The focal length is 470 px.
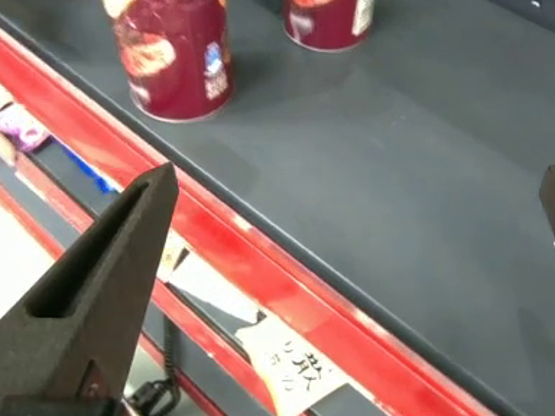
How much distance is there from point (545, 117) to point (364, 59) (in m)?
0.129

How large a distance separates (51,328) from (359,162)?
22.1 centimetres

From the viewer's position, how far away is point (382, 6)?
1.185 ft

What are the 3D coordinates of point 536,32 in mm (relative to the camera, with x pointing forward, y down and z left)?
(353, -139, -205)

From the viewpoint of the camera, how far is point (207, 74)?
0.899 ft

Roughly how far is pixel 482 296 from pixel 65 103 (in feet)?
0.902

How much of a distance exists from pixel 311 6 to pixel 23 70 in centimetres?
19.7

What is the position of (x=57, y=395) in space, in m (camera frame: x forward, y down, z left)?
(0.071, 0.027, 0.031)

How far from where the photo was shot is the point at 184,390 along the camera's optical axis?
103.7 centimetres

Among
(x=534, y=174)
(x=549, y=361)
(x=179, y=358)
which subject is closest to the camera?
(x=549, y=361)

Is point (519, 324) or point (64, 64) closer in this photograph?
point (519, 324)

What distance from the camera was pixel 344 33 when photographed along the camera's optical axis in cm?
31.7

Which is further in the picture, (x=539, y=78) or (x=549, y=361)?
(x=539, y=78)

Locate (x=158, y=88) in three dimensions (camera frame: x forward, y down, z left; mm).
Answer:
(274, -68, 67)

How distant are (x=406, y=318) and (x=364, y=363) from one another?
0.030 meters

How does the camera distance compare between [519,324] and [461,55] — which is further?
[461,55]

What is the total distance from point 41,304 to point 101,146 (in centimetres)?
23.7

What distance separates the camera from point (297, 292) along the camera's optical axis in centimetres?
24.1

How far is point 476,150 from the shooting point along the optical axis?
0.928ft

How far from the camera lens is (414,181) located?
270 mm

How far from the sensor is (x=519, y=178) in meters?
0.272

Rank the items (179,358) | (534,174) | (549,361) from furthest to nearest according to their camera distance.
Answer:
1. (179,358)
2. (534,174)
3. (549,361)

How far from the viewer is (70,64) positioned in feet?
1.054
